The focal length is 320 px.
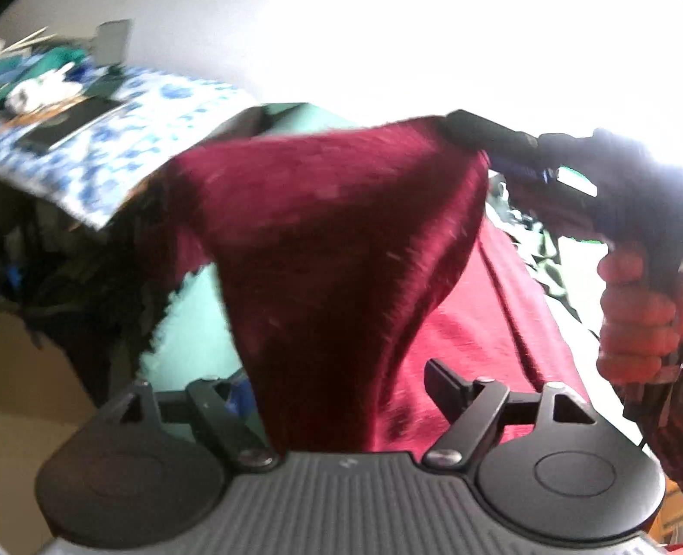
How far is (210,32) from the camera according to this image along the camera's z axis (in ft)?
1.658

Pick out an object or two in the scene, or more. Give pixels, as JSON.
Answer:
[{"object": "dark red garment", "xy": [341, 239]}, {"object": "cardboard box", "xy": [34, 377]}]

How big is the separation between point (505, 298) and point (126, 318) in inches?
32.48

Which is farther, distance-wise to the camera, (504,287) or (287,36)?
(287,36)

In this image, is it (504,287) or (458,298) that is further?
(504,287)

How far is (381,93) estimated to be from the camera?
621 mm

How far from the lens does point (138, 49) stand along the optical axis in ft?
1.635

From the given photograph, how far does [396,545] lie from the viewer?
0.121 feet

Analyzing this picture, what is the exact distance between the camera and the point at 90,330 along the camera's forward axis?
1.904 ft

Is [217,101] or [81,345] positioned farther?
[81,345]

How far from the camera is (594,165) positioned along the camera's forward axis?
10.6 cm

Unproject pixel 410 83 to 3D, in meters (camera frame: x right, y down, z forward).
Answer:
(0.146, -0.422, 0.601)

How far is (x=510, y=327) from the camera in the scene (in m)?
0.356

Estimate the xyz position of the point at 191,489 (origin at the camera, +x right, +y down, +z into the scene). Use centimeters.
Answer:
(-2.9, 4.0, 4.7)

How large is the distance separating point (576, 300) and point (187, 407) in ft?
2.204

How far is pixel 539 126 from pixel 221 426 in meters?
0.874

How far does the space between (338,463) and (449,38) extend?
0.748 m

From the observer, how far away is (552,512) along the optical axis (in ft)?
0.118
